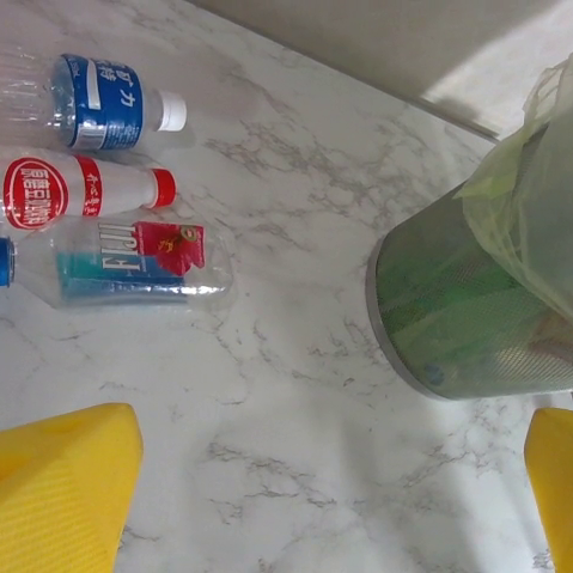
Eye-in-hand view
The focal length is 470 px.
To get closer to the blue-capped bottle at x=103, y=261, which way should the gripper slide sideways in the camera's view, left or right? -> left
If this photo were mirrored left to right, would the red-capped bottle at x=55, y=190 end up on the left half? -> no
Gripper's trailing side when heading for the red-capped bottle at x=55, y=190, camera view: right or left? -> right
